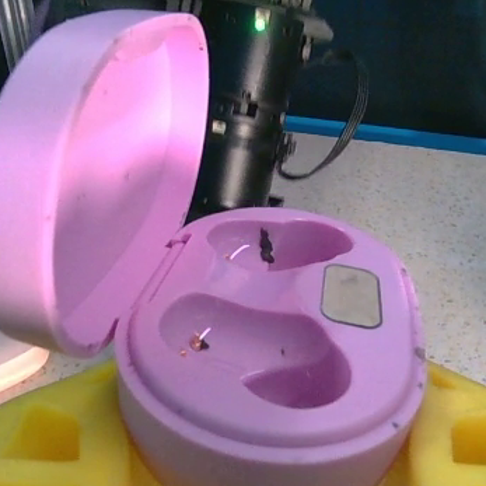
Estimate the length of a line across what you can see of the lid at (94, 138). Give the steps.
Actual size ≈ 3.9 cm
Endpoints: (49, 347), (122, 10)
Apparent size = √((122 − 49)² + (347 − 10)²) = 345 px
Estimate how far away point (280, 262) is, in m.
0.10
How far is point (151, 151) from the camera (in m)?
0.09
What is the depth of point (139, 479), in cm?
6.3
